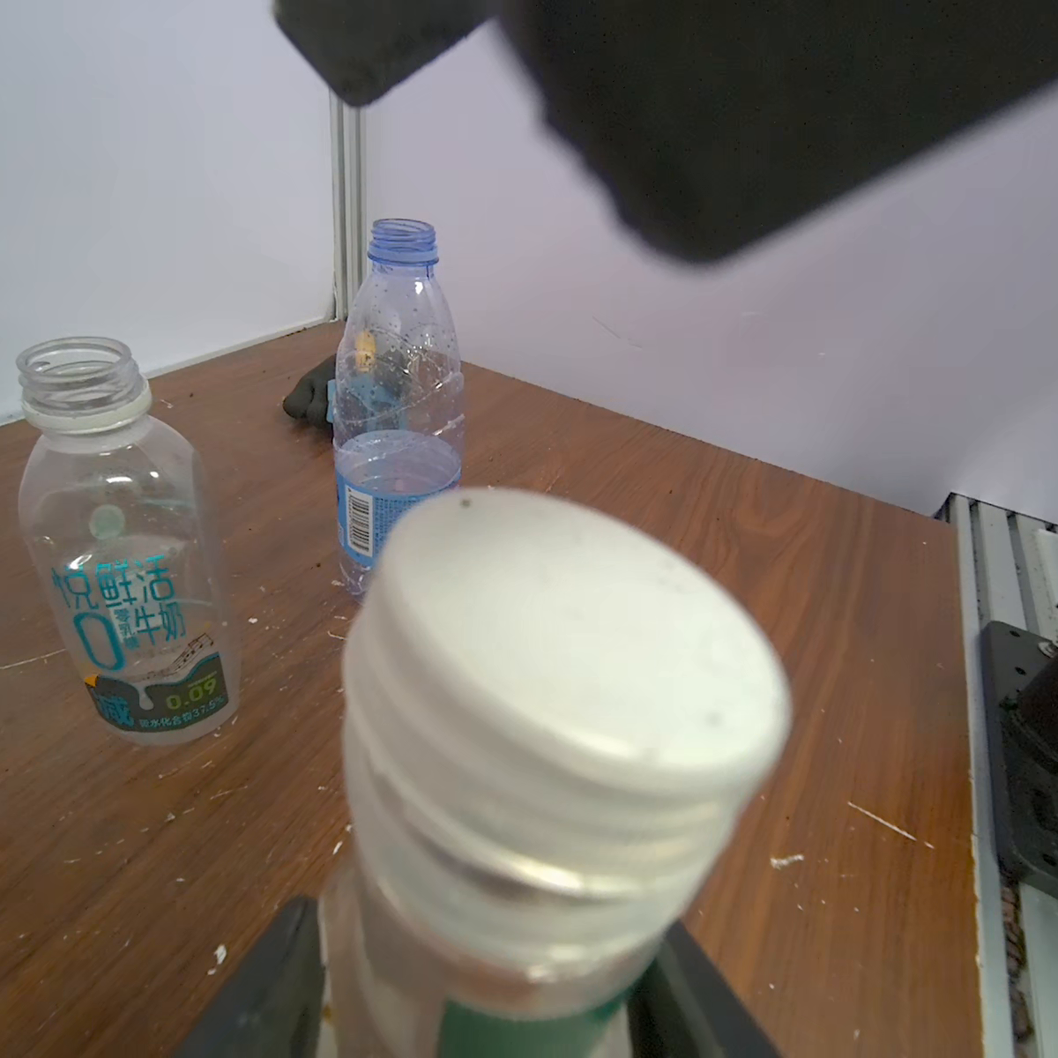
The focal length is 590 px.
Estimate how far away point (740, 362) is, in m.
0.571
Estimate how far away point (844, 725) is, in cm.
33.4
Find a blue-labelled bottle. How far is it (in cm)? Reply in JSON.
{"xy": [398, 412], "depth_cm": 28.8}
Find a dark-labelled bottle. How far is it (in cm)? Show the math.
Pixel: (125, 566)
Opposite edges: (80, 336), (157, 744)
Apparent span = sqrt((157 - 80)^2 + (744 - 336)^2) = 415 px
Real span ≈ 16.2 cm
Depth = focal length * real span / apparent span = 590 * 16.2 / 415 = 23.0 cm
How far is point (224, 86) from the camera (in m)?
0.552
